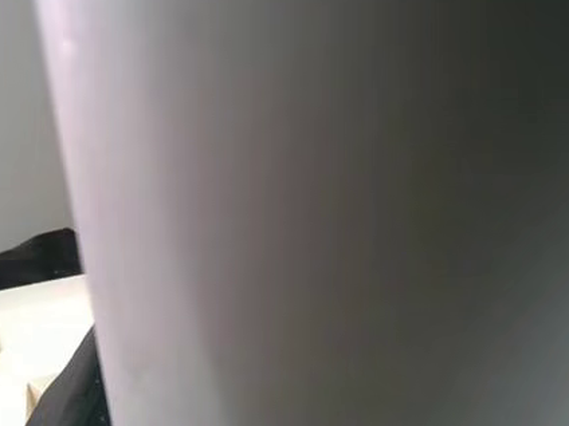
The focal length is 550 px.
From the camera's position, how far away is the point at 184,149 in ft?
0.163

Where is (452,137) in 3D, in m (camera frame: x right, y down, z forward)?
(0.014, -0.006, 0.047)

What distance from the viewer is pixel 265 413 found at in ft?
0.181

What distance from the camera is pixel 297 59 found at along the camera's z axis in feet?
0.151

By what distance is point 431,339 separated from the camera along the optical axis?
0.052 m

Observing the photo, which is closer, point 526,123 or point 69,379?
point 526,123

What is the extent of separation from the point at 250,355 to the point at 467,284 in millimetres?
22

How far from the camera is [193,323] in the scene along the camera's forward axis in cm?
5.4

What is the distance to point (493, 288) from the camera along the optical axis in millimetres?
52

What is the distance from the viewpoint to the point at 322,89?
0.046 metres

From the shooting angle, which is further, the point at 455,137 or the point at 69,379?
the point at 69,379

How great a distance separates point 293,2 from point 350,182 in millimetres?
16

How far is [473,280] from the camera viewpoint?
51mm

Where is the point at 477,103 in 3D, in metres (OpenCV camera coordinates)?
(0.016, -0.009, 0.047)

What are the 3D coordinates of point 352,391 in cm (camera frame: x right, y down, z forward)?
(0.7, 1.8, 5.4)

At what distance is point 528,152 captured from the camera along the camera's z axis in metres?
0.048

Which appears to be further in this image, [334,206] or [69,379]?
[69,379]

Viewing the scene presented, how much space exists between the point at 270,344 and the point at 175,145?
0.021 m
